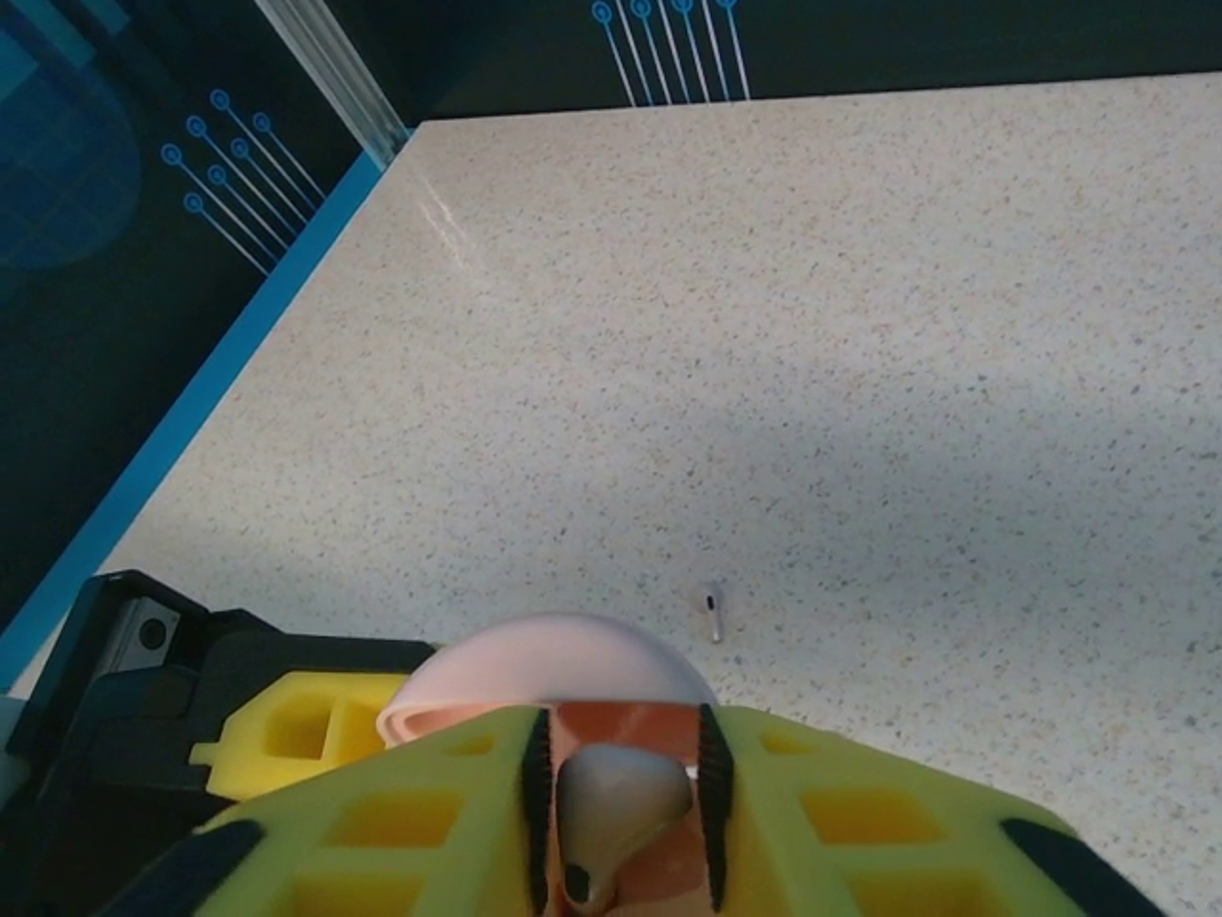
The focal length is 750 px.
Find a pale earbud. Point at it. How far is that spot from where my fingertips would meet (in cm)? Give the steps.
Where the fingertips would meet: pixel (624, 744), depth ≈ 9.3 cm
Pale earbud: pixel (619, 803), depth ≈ 8.6 cm
Forward = object depth - fingertip depth = 8.6 - 9.3 = -0.7 cm
Right of the fingertips ≈ -0.1 cm
Down from the fingertips ≈ 0.4 cm
Total distance = sqrt(forward^2 + right^2 + down^2) = sqrt((-0.7)^2 + (-0.1)^2 + 0.4^2) = 0.8 cm
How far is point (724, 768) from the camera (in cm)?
7.8
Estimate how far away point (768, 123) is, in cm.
59.5
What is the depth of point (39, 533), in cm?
63.6
